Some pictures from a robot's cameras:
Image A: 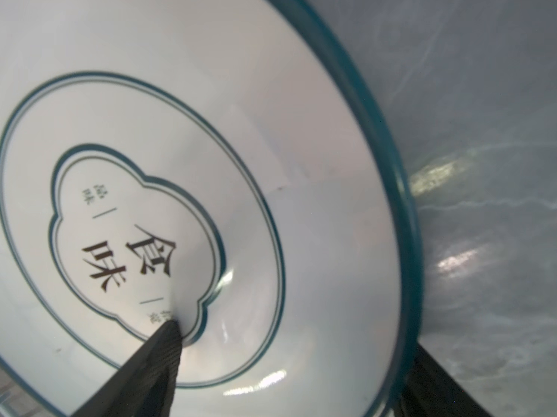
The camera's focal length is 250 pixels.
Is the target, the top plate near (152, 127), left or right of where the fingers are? Going by the photo, left.
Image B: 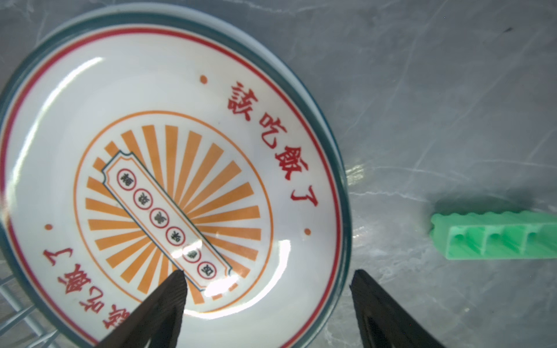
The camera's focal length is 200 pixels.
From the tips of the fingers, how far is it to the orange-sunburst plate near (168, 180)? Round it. roughly 7 cm
